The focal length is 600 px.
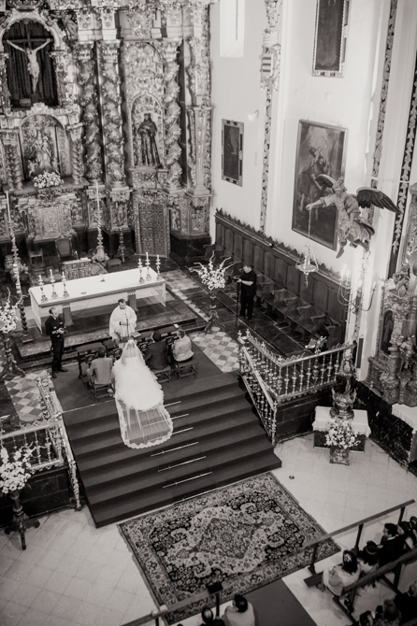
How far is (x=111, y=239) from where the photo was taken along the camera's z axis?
64.3 feet

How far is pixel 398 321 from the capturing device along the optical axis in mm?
11087

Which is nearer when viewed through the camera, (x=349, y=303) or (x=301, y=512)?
(x=301, y=512)

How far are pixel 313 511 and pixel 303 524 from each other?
373 mm

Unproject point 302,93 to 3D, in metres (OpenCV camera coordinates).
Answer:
(2.16, -5.03, 13.78)

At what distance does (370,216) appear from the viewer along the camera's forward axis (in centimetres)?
1125

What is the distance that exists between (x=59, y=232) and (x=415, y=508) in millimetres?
13434

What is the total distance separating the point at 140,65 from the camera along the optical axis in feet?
60.2

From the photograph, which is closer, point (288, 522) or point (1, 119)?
point (288, 522)

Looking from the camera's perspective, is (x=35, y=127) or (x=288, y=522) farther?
(x=35, y=127)

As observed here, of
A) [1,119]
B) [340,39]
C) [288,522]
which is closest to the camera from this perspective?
[288,522]

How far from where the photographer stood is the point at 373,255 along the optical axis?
1150cm

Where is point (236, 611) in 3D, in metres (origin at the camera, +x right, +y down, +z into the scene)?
(0.33, 3.56, 7.28)

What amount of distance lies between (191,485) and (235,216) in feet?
31.0

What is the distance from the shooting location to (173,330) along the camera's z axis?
532 inches

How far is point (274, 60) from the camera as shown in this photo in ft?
46.6

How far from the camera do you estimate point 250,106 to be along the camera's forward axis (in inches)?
632

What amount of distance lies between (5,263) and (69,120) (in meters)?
4.83

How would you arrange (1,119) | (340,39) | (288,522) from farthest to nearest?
1. (1,119)
2. (340,39)
3. (288,522)

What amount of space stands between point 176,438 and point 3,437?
3019 millimetres

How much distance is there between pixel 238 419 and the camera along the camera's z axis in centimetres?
1172

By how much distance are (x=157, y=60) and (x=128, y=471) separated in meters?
13.0

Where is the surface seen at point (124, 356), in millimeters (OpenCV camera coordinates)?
(-1513, 784, 10961)
